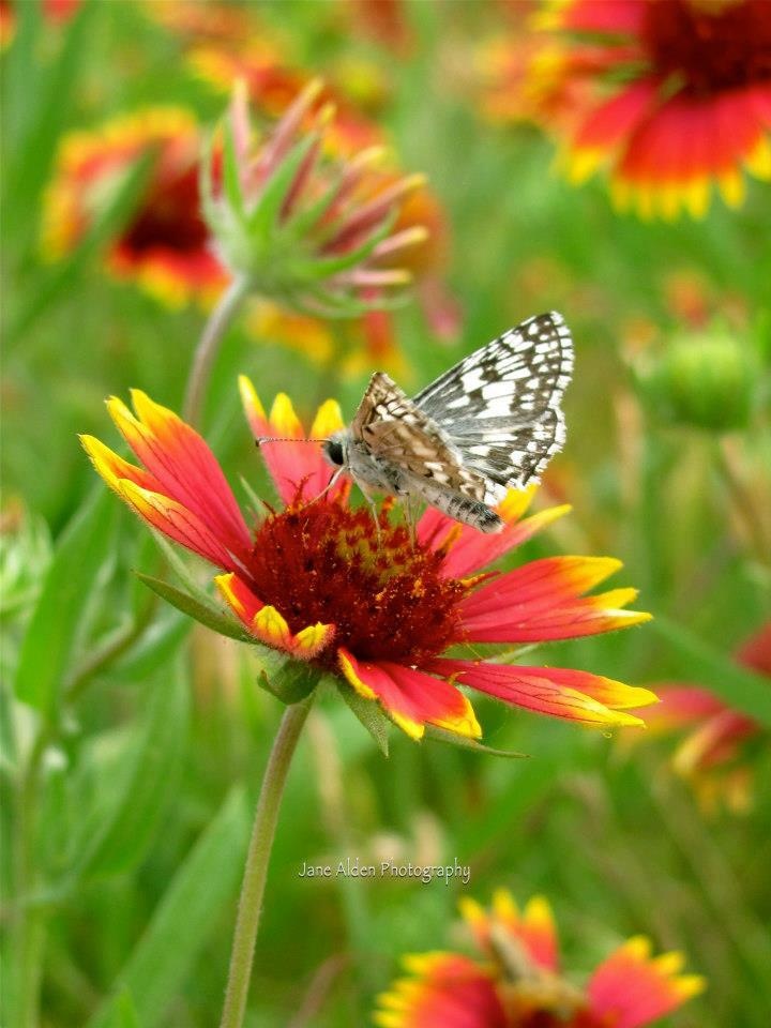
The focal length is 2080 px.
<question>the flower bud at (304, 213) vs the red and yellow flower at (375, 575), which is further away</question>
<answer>Out of the flower bud at (304, 213) and the red and yellow flower at (375, 575), the one further from the camera is the flower bud.</answer>
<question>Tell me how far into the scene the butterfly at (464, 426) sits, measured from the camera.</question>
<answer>The butterfly at (464, 426) has a depth from the camera of 7.0 inches.</answer>
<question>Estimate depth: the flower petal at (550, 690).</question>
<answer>The flower petal at (550, 690) lies at roughly 6.0 inches from the camera.</answer>
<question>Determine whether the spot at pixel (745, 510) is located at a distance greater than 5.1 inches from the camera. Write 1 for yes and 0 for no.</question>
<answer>1</answer>
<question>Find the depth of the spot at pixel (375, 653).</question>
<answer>The range from the camera to the spot at pixel (375, 653) is 6.4 inches.</answer>
